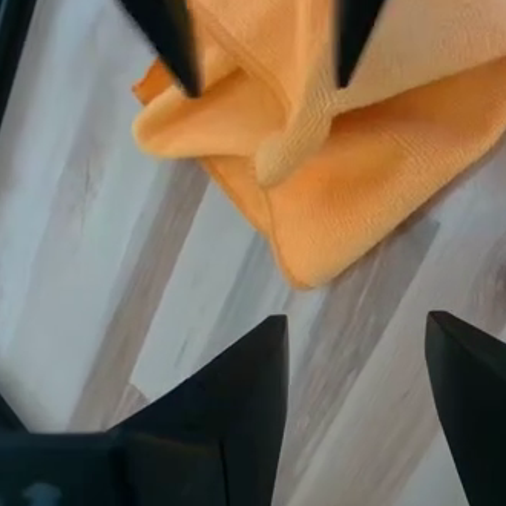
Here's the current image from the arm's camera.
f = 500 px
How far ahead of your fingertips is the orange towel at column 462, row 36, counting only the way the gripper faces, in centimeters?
9.6 cm
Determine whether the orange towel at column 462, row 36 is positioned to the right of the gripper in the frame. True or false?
True
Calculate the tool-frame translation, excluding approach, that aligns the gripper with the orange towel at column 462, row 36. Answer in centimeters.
4.5 cm right, 6.7 cm up
